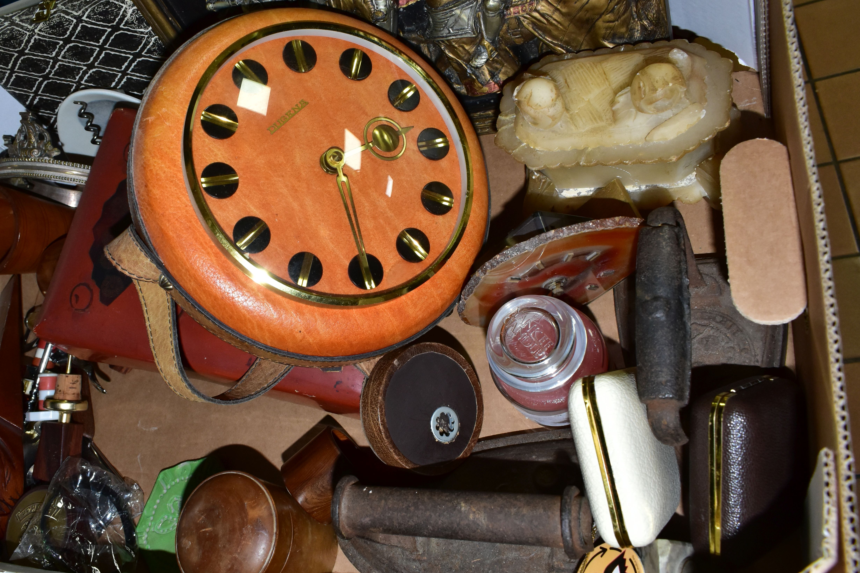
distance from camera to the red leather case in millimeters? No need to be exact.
Measured from the camera, the red leather case is 554 mm away.
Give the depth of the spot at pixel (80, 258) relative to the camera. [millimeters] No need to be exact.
The scene depth at the spot at pixel (80, 258) is 565 mm.
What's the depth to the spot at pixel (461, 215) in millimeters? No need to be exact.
The range from the camera to the spot at pixel (461, 215) is 451 mm.
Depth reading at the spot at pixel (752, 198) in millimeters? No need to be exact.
The spot at pixel (752, 198) lies at roughly 379 mm from the camera.
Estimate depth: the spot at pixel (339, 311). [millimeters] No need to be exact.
From the viewpoint of this photo, the spot at pixel (339, 311) is 418 mm away.
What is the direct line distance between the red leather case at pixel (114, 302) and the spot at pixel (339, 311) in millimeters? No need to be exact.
The estimated distance from the spot at pixel (339, 311) to the red leather case at pixel (114, 302) is 205 mm.
